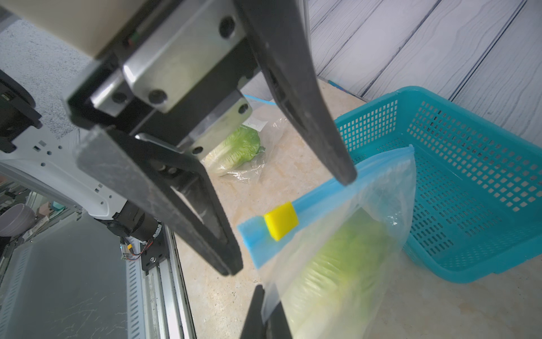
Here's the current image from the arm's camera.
Question: Depth estimate for the spot at <417, 40>, please. Use cm. Tell me briefly.
Answer: Depth: 43.3 cm.

Question: which one closer to camera, the spot at <55, 247> or the spot at <190, 282>? Tell me briefly.
Answer: I'd say the spot at <190, 282>.

Question: Check if the spot at <356, 54> is closer to camera than the spot at <467, 180>. Return a boolean.
Answer: False

